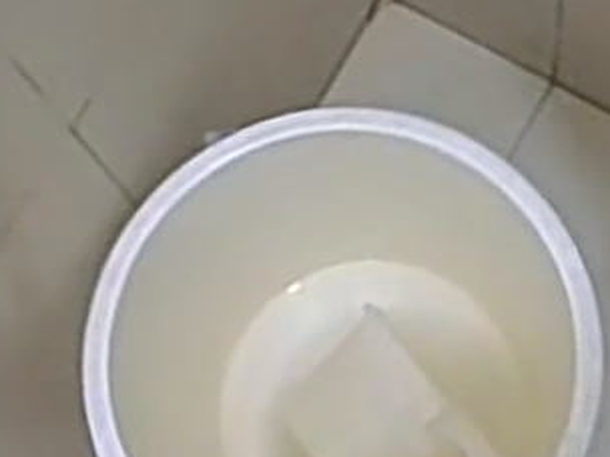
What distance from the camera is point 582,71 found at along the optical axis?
4.366 ft

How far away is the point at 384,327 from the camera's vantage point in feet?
4.08

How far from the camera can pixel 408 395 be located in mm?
1233

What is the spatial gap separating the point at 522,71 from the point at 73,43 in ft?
1.89

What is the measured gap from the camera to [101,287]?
1.04 metres

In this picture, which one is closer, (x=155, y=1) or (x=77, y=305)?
(x=155, y=1)

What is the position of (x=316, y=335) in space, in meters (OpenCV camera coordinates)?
(0.009, 0.085, 1.258)

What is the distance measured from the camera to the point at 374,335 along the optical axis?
4.084 feet

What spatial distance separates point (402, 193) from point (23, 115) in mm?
455

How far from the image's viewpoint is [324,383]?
49.58 inches

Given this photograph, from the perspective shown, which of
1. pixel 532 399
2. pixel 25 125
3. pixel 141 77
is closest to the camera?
pixel 25 125

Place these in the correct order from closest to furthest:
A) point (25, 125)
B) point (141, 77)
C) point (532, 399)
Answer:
1. point (25, 125)
2. point (141, 77)
3. point (532, 399)

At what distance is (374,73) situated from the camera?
1.37 meters

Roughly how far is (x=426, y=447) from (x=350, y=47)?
354 millimetres

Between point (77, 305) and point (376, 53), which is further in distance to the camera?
point (376, 53)

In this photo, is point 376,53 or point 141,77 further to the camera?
point 376,53

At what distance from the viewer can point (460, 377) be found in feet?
4.10

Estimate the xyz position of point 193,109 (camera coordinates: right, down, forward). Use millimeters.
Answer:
(-75, -80, 1073)

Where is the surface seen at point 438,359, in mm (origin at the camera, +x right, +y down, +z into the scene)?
(105, 104, 1250)

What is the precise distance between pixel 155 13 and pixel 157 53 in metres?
0.04

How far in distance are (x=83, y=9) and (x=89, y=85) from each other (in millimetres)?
72

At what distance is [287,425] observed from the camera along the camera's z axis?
50.00 inches

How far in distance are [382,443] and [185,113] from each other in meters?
0.33
